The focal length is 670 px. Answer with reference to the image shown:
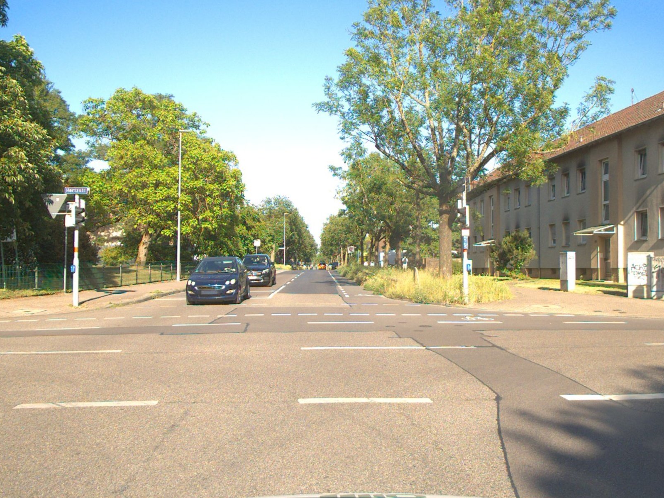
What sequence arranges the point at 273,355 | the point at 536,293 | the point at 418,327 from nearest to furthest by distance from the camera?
the point at 273,355 → the point at 418,327 → the point at 536,293

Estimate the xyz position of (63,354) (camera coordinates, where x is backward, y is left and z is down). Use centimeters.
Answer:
(-1063, 425, 158)

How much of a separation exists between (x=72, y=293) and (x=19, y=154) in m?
6.36

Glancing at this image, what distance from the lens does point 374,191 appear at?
4632 cm

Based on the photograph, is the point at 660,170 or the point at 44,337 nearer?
the point at 44,337

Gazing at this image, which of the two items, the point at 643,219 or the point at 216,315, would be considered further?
the point at 643,219

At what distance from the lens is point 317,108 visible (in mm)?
27447

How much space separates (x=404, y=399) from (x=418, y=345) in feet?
13.6

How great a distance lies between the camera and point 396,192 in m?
44.9

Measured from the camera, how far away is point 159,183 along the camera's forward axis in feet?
149

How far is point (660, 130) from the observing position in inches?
1174

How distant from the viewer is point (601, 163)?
115ft

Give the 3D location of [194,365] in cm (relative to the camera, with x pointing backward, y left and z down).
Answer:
(-931, 191, 154)

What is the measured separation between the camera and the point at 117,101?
4158cm

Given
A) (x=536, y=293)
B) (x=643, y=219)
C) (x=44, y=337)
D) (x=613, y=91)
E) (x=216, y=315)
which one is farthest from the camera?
(x=643, y=219)

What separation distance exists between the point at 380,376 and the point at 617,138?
2897cm

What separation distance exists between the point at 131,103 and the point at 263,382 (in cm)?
3835

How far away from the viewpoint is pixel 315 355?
397 inches

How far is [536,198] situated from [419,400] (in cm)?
3925

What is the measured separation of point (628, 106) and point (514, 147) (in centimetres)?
2192

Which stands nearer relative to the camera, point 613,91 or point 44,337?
point 44,337

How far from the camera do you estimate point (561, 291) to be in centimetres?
2529

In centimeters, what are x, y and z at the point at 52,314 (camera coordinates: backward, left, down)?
(-1896, 787, 175)
